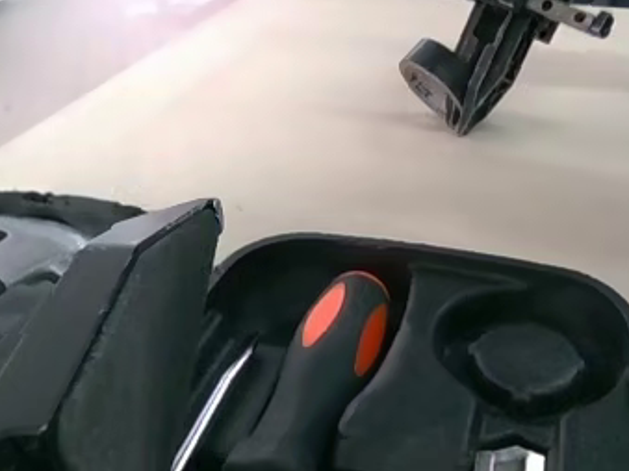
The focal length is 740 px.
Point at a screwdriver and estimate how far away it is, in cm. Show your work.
Position in the image: (336, 347)
Edge pixels: (250, 432), (318, 466)
Size in pixels = √((318 - 250)² + (466 - 432)²) = 76 px
Physical size ≈ 2.1 cm
Distance from the camera = focal length · physical size / size in pixels = 740 · 2.1 / 76 = 20.4 cm
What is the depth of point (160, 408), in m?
0.078
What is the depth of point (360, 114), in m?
0.445
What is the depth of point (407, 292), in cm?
26.3
